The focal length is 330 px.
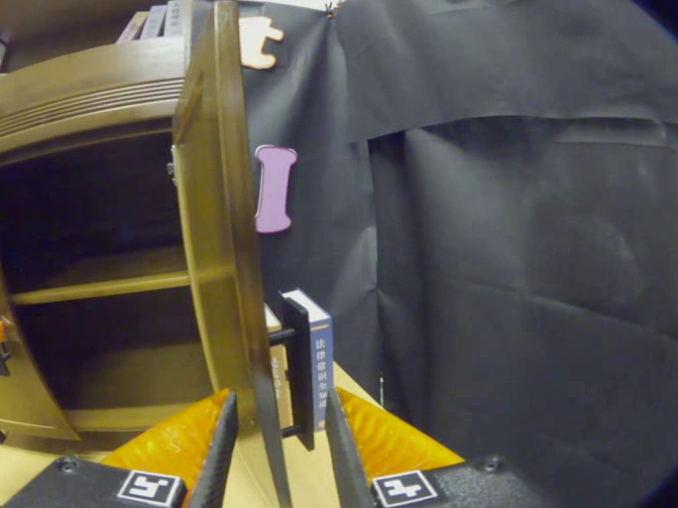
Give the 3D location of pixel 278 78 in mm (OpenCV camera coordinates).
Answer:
(-178, -702, 962)

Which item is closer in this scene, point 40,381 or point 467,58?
point 40,381

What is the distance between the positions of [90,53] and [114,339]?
2.461 feet

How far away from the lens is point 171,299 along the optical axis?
710 millimetres

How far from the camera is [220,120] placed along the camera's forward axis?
0.111m

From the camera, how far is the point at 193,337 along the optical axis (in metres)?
0.734

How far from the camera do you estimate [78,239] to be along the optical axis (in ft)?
1.812

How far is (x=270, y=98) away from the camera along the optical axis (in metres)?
0.960

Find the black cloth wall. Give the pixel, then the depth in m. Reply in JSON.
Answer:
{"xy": [541, 200], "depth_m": 0.540}

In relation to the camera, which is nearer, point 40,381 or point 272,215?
point 40,381

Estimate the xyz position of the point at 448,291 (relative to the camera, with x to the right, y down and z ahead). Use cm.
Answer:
(28.0, 10.4, 78.0)

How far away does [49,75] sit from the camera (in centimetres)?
22.3

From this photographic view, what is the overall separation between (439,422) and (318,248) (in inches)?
31.16

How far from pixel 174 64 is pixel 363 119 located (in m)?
0.776

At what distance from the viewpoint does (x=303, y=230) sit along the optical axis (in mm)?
1121

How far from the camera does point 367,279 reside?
1209 mm

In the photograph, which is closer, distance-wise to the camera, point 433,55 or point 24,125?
point 24,125

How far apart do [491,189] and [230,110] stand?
64.2cm
